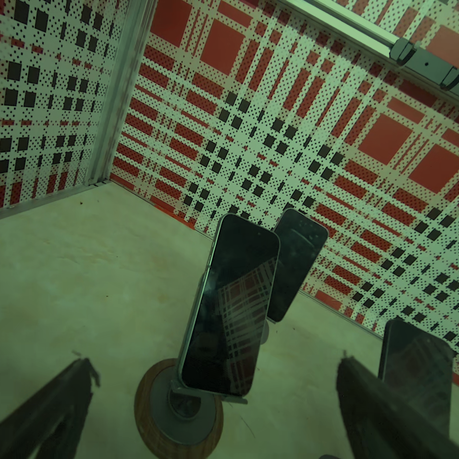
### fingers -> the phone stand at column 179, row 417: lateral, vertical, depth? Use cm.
3.1 to the left; 17.2 down; 8.2 forward

